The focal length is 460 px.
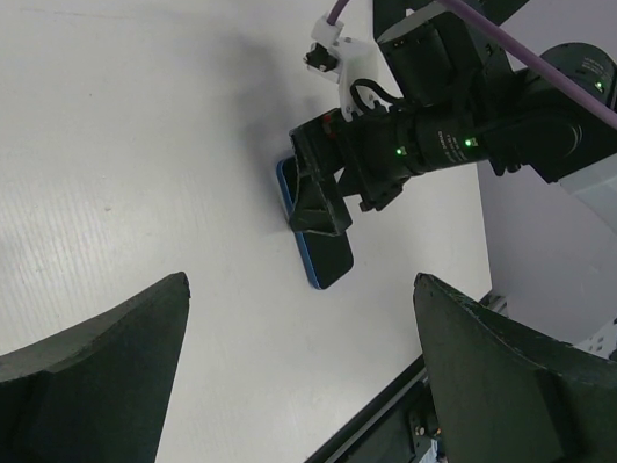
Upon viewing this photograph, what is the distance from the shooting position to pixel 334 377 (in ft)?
1.695

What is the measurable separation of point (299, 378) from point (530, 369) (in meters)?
0.426

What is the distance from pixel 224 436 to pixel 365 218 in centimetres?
29.6

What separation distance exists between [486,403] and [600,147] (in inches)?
10.33

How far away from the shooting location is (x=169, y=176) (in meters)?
0.371

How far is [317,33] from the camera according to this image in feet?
1.274

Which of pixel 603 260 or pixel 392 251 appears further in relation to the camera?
pixel 603 260

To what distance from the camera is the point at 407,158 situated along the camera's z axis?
0.375m

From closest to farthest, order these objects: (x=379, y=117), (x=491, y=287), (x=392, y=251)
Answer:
(x=379, y=117) < (x=392, y=251) < (x=491, y=287)

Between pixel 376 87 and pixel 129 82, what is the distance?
0.665 feet

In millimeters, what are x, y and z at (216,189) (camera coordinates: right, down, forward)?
(-82, -37, 405)

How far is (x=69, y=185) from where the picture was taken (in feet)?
1.029

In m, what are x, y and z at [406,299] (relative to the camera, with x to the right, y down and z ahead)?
(0.136, 0.095, 0.633)

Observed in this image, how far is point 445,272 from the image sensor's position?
0.724m

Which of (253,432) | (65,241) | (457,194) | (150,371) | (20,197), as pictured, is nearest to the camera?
(150,371)

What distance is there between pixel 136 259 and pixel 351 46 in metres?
0.249

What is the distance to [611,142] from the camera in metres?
0.282

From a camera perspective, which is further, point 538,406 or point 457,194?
point 457,194

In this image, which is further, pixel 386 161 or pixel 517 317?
pixel 517 317

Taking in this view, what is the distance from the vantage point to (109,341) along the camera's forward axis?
3.56 inches

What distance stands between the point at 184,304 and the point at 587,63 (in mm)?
298

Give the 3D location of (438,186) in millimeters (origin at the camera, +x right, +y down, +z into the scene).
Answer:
(204, -71, 713)

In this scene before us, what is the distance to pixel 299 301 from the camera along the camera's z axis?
478mm
